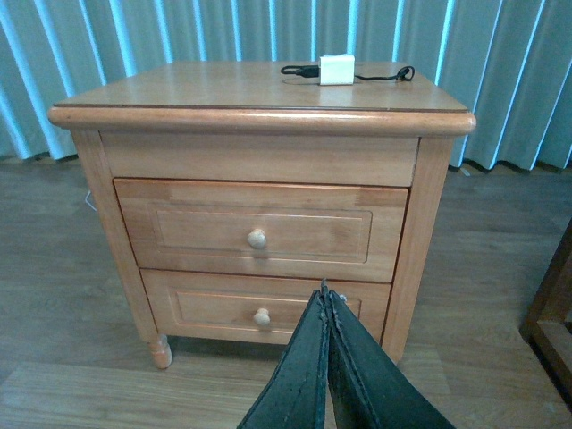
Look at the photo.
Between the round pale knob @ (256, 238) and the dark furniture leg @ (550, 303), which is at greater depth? dark furniture leg
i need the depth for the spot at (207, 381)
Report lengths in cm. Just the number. 65.5
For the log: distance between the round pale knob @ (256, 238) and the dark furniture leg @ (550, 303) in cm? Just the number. 61.6
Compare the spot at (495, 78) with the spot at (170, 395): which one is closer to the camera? spot at (170, 395)
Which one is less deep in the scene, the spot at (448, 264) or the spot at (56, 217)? spot at (448, 264)
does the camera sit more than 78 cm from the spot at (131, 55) Yes
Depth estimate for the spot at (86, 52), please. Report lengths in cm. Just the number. 134.8
